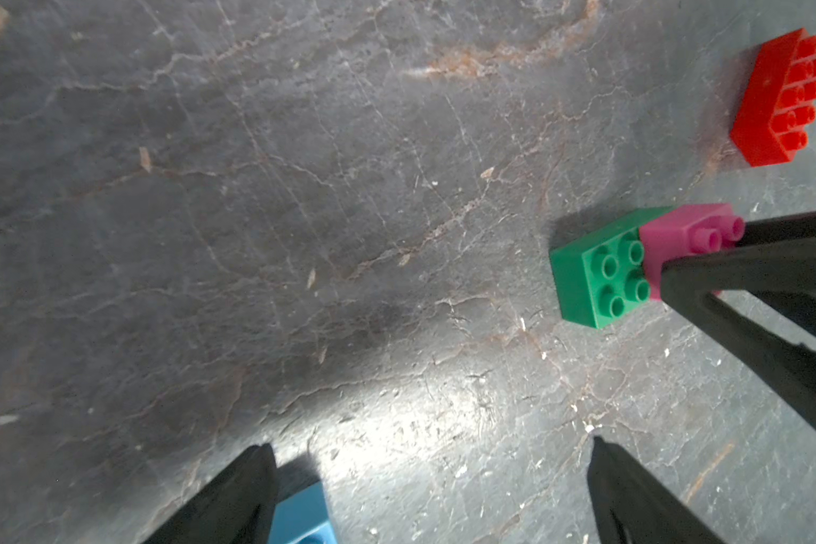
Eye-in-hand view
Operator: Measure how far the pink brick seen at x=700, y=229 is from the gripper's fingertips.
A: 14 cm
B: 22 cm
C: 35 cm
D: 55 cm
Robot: A
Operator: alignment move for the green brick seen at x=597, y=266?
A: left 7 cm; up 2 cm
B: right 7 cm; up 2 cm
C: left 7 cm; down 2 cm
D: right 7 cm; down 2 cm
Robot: B
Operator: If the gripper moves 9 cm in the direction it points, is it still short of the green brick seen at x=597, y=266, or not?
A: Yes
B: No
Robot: B
